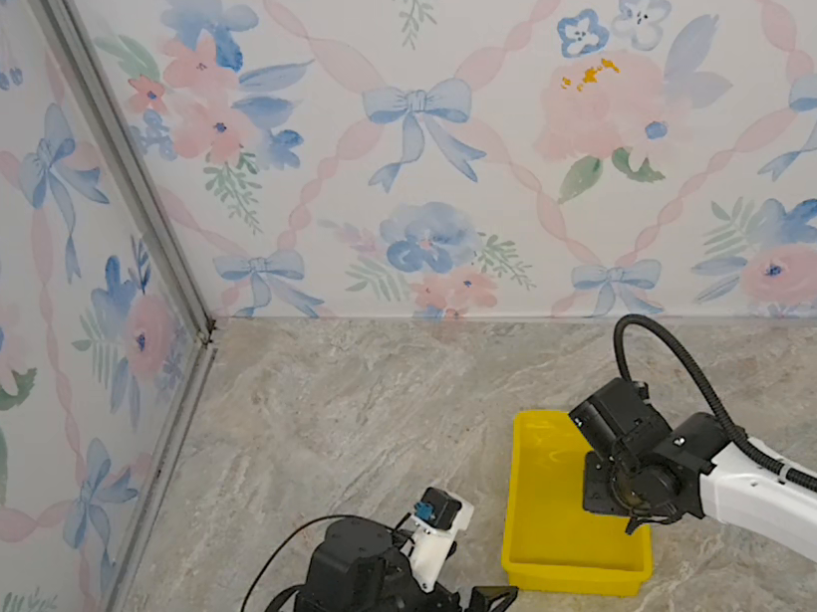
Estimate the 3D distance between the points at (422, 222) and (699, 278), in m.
0.449
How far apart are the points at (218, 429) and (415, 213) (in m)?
0.432
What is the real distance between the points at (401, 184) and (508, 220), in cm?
16.6
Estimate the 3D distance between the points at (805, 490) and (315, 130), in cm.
78.6
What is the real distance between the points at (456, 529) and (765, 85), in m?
0.690
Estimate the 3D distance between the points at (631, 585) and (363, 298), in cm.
63.8
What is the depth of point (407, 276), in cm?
119.2
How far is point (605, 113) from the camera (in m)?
0.983
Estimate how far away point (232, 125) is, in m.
0.995
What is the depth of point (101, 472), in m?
0.979
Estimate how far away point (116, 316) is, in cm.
102.4
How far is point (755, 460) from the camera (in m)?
0.593
